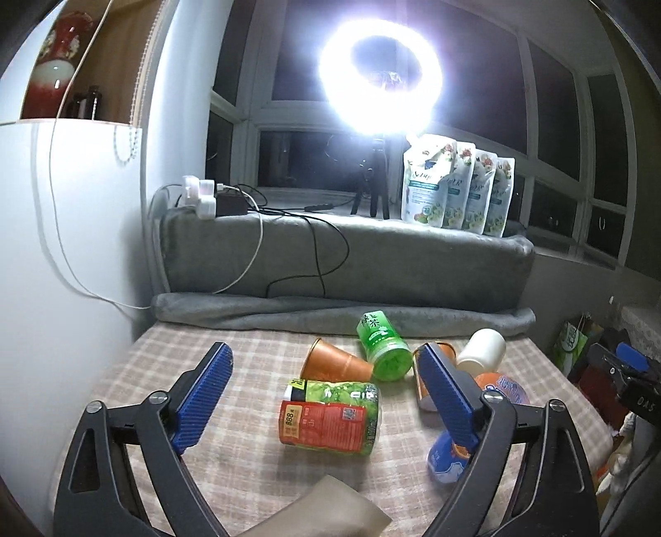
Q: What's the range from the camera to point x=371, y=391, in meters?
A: Estimated at 0.229m.
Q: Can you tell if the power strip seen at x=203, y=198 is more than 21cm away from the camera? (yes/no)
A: yes
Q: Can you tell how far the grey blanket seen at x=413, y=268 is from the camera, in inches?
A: 18.2in from the camera.
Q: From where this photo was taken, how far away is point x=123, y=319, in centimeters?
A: Close to 38.0cm.
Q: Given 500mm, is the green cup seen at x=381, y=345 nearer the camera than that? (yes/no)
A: yes
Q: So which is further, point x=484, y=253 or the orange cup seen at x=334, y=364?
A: I'd go with point x=484, y=253.
